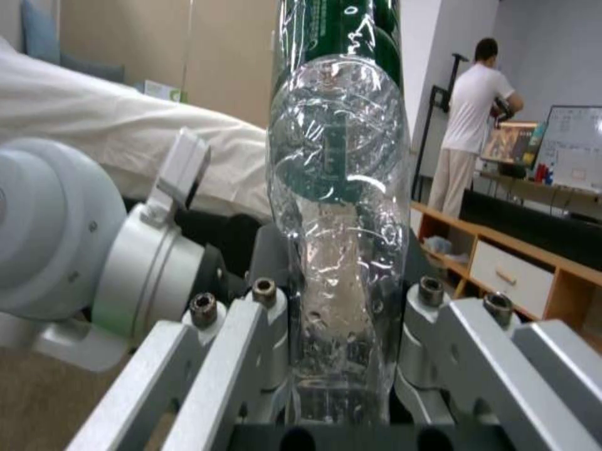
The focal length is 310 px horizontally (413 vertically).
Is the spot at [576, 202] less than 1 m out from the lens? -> Nope
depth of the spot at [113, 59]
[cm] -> Looks like 322.8 cm.
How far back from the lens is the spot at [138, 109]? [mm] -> Depth: 855 mm.
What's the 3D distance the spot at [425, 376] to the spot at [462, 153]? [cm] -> I get 314.3 cm.
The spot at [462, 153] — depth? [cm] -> About 282.0 cm.
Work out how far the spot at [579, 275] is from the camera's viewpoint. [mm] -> Approximately 1445 mm.
